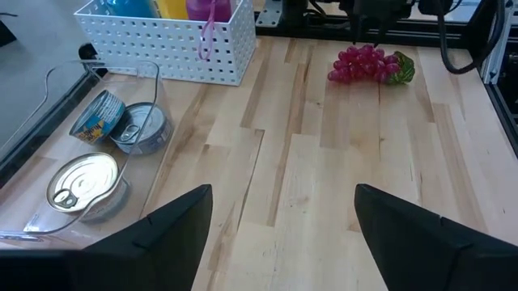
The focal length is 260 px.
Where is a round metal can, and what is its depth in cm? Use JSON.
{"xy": [85, 178], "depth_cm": 33.2}
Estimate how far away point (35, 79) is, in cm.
200.6
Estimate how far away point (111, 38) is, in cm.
46.7
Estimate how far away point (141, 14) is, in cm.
46.2
